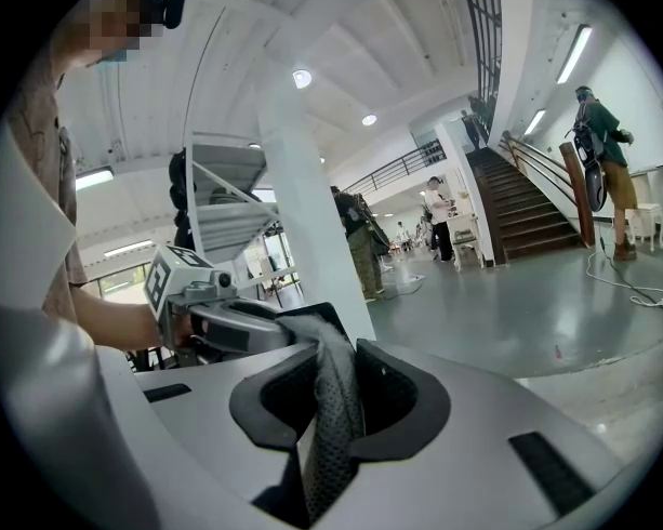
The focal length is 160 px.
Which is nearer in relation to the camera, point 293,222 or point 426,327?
point 293,222

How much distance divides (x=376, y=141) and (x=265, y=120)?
6.99 metres

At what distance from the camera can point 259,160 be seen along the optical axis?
104.1cm

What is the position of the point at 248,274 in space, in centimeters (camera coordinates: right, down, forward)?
(-278.1, 31.1, 516.4)

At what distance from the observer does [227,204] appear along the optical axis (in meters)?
0.75

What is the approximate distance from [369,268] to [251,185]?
160.5cm

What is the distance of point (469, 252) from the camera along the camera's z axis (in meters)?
2.59

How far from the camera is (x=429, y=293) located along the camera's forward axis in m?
1.60

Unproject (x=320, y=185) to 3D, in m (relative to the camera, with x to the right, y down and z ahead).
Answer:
(-0.061, -0.424, 0.818)

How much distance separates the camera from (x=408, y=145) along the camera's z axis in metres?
5.08

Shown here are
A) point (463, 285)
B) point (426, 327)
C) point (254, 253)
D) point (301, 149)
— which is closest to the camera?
point (301, 149)

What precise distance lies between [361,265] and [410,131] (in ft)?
21.75

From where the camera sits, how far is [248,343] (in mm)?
118

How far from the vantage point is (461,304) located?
3.721 feet

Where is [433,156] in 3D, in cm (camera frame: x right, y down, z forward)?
(378.2, -412.3, 479.0)

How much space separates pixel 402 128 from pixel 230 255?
736.2cm

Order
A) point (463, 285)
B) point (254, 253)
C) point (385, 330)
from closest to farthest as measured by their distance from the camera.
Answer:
point (385, 330), point (463, 285), point (254, 253)

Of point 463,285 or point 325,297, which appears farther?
point 463,285

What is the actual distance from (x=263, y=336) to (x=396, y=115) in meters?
7.55

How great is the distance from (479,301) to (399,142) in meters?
6.84

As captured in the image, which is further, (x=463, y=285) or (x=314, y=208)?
(x=463, y=285)

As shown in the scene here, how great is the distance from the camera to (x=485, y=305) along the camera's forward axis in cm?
95.5

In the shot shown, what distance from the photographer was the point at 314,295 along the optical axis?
829 millimetres
